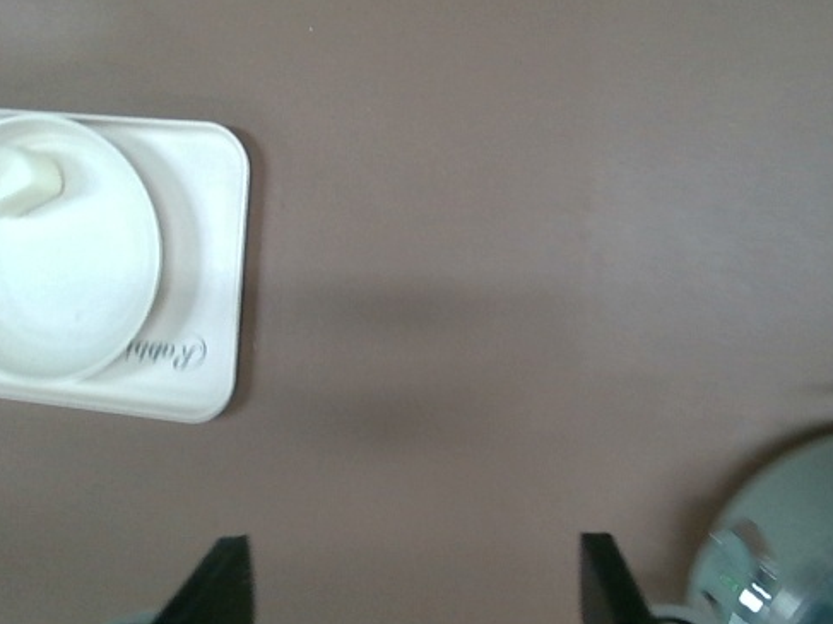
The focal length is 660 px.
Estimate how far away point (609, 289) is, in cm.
45.3
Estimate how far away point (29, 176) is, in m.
0.470
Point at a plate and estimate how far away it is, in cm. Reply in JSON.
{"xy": [52, 276], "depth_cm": 50.9}
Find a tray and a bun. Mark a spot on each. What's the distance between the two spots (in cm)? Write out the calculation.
Tray: pixel (202, 260), depth ≈ 49.0 cm
Bun: pixel (11, 185), depth ≈ 46.7 cm
Gap across the image ≈ 13.9 cm
Depth gap = 49.0 - 46.7 = 2.3 cm
Straight-line distance = sqrt(gap across the image^2 + depth gap^2) = sqrt(13.9^2 + 2.3^2) = 14.1 cm
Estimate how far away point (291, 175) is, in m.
0.481
